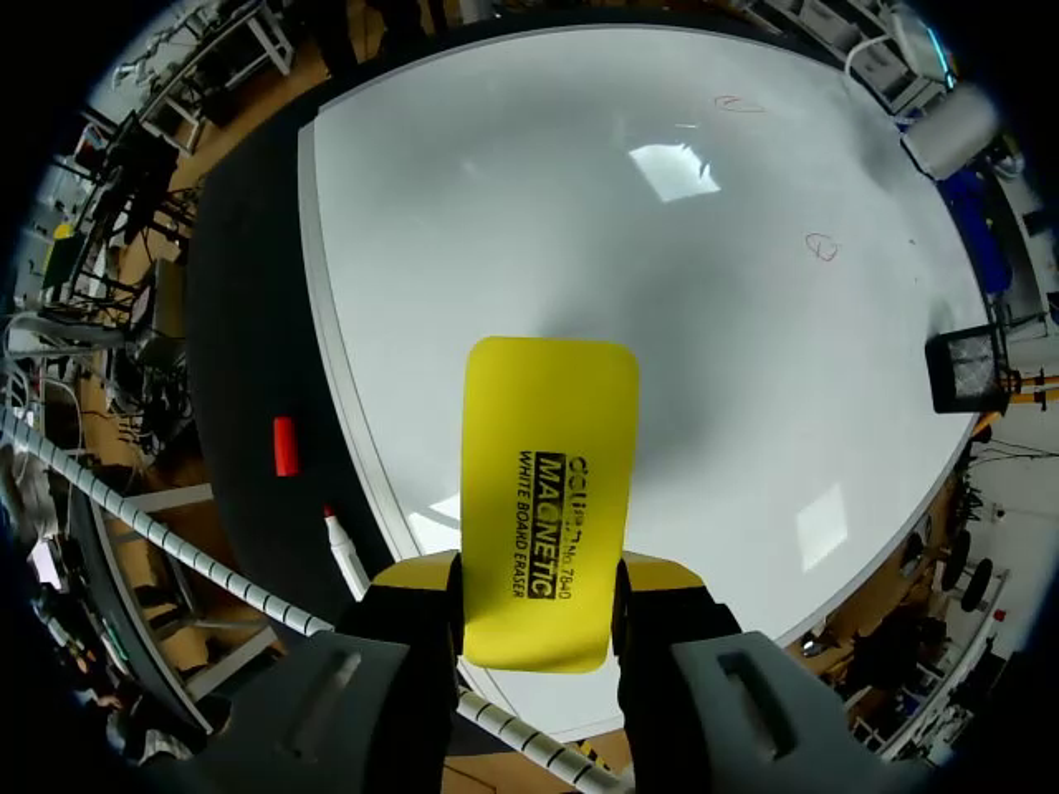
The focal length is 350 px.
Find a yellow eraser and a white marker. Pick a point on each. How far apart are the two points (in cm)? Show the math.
Yellow eraser: at (550, 404), depth ≈ 8.9 cm
White marker: at (340, 541), depth ≈ 17.5 cm
Gap across the image ≈ 14.8 cm
Depth gap = 17.5 - 8.9 = 8.6 cm
Distance = √(gap across the image² + depth gap²) = √(14.8² + 8.6²) = 17.1 cm
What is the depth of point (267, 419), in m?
0.186
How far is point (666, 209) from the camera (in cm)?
18.2
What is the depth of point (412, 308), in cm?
18.2
